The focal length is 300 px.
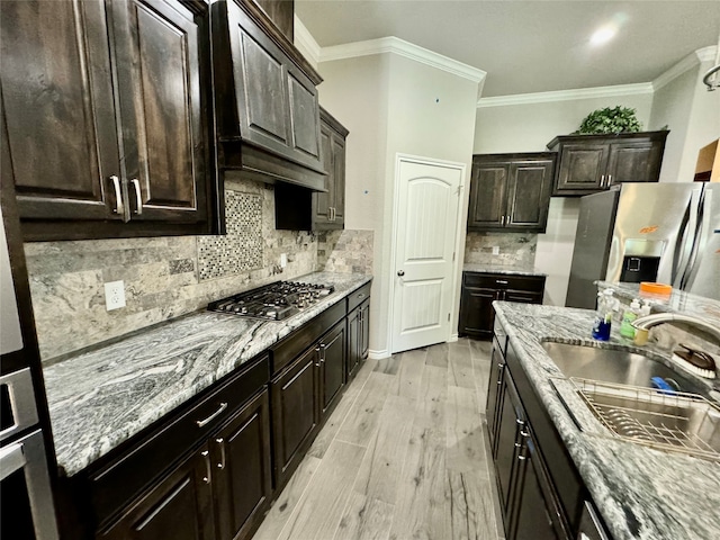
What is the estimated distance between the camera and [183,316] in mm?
1644

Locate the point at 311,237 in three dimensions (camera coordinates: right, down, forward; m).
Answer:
(-0.52, -0.34, 3.15)

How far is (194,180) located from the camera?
4.18 feet

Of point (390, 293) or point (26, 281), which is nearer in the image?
point (26, 281)

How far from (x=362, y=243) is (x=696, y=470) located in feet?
8.87

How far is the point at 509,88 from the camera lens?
369cm

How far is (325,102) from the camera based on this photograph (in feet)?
10.2

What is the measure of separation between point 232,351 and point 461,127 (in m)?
3.28

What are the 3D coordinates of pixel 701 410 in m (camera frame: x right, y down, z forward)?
(1.10, 0.45, 0.95)

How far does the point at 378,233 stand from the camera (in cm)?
311

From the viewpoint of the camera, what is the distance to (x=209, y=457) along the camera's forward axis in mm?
1080

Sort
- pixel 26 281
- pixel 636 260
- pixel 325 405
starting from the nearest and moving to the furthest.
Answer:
pixel 26 281 → pixel 325 405 → pixel 636 260

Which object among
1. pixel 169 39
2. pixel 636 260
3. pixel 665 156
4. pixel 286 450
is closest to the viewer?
pixel 169 39

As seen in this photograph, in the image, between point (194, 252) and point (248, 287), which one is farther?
point (248, 287)

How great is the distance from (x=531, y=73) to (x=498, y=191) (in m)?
1.30

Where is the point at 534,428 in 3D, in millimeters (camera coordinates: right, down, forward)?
(648, 585, 1100)

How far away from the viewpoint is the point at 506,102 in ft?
13.1

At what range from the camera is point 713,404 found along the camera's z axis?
0.95 m

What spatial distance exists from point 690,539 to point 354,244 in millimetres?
2849

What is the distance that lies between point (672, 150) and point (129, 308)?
193 inches

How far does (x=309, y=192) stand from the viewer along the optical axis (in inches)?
94.0

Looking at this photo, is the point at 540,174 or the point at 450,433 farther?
the point at 540,174

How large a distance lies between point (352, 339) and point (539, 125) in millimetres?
3725
